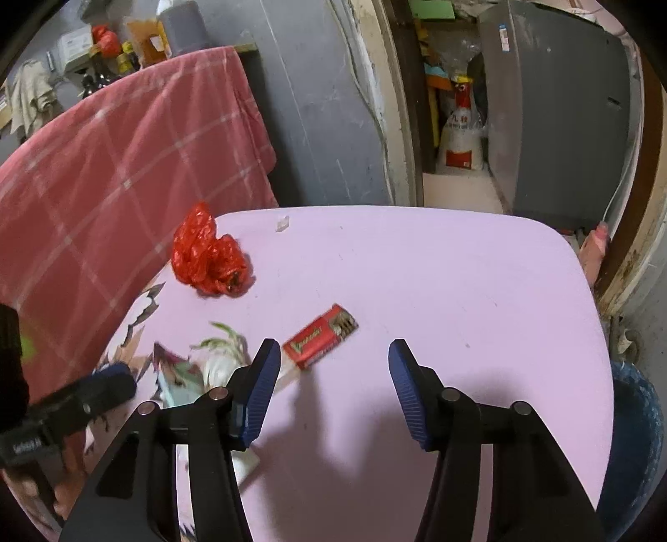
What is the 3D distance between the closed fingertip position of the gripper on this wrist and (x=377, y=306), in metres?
0.051

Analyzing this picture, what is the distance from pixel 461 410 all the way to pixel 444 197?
1.136 metres

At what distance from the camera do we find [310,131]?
477 millimetres

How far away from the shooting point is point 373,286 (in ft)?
0.590

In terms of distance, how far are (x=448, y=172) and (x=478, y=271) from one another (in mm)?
1247

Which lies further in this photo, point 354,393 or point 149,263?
point 149,263

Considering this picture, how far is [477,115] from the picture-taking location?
942 millimetres

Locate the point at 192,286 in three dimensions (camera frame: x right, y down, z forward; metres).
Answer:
(-0.125, 0.007, 0.208)

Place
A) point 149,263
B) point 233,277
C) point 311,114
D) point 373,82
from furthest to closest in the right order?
point 311,114, point 373,82, point 149,263, point 233,277

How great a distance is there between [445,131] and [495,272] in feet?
4.247

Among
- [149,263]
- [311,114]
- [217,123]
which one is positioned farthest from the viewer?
[311,114]

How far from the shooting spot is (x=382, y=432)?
0.111 m

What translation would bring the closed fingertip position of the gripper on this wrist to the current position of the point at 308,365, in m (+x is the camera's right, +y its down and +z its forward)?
(-0.015, 0.016, 0.020)

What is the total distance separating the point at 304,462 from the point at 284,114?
572mm

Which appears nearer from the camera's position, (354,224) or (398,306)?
(398,306)

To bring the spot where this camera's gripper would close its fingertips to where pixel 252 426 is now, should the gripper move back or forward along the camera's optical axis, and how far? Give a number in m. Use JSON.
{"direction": "back", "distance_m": 0.062}

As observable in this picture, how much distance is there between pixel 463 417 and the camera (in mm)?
62

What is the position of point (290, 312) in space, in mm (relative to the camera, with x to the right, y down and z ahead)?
(-29, 25, 182)

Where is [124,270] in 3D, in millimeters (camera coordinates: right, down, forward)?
(-255, -9, 242)

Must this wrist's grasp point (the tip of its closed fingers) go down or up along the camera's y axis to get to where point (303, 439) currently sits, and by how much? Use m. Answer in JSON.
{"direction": "down", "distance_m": 0.050}

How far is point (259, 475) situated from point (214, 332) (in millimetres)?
117

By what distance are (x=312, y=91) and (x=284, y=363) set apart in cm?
48.8

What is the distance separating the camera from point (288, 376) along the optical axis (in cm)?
14.7

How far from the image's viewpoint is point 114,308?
230 millimetres

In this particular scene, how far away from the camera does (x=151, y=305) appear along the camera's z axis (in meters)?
0.235

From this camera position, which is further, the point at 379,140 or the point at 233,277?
the point at 379,140

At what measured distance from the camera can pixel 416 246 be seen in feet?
0.641
